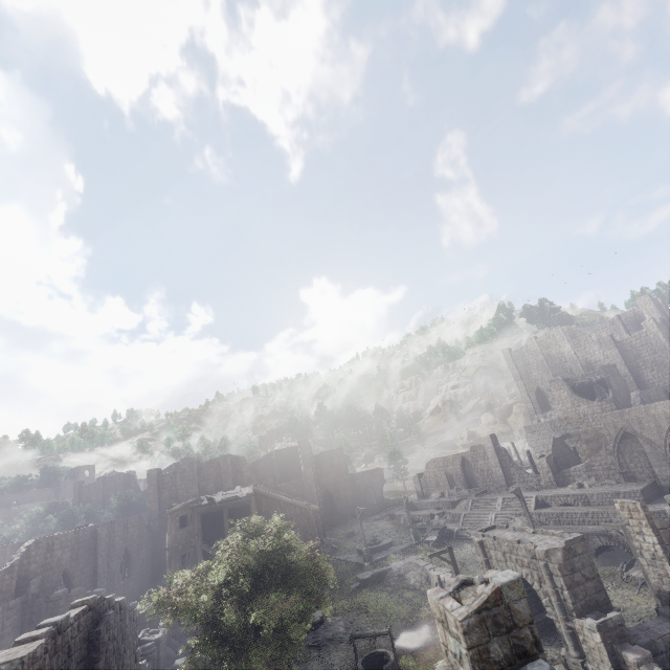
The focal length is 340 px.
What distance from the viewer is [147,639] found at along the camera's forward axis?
20234mm

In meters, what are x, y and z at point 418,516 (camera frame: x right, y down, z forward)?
(10.65, 23.25, 42.88)

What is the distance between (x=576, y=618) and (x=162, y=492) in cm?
4320

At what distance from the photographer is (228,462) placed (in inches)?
1703

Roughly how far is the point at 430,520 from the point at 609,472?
19749 mm

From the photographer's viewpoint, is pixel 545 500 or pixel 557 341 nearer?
pixel 545 500

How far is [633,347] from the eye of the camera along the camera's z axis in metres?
44.9

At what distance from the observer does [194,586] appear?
41.4 ft

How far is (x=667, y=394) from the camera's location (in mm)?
34312

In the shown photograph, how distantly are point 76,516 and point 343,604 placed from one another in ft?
170

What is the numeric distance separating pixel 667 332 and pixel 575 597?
4640cm

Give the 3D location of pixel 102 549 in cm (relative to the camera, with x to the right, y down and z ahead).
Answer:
(-2190, 2013, 3150)

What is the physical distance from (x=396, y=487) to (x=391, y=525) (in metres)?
23.6

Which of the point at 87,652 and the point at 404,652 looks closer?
the point at 87,652

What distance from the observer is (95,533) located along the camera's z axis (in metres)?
31.4

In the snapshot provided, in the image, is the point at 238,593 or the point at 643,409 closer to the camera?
the point at 238,593

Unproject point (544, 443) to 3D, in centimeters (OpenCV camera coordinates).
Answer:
(3168, 1635, 5056)

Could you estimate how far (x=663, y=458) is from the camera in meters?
27.3

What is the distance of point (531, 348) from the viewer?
55.8m

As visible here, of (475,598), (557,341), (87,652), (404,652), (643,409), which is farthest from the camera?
(557,341)

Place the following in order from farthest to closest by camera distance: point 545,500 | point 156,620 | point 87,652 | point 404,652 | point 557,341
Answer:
1. point 557,341
2. point 545,500
3. point 156,620
4. point 404,652
5. point 87,652

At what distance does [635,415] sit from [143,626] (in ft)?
139

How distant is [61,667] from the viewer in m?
11.2
